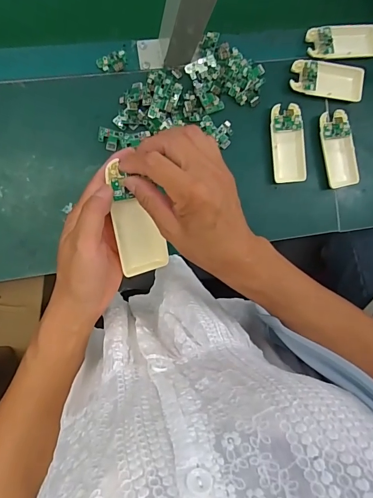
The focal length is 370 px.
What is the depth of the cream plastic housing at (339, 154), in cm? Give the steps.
Opposite edges: (327, 111), (341, 187)
Physical span ≈ 11.1 cm
Span in the image = √((341 − 327)² + (187 − 111)²) = 77 px
Depth = focal length × physical span / span in the image = 370 × 11.1 / 77 = 53.3 cm
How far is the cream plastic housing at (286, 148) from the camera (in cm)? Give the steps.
Opposite edges: (281, 103), (287, 183)
Physical span ≈ 11.1 cm
Span in the image = √((287 − 281)² + (183 − 103)²) = 80 px
Depth = focal length × physical span / span in the image = 370 × 11.1 / 80 = 51.3 cm
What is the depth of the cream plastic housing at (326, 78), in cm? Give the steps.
Opposite edges: (290, 71), (363, 83)
Physical span ≈ 10.4 cm
Span in the image = √((363 − 290)² + (83 − 71)²) = 74 px
Depth = focal length × physical span / span in the image = 370 × 10.4 / 74 = 52.0 cm
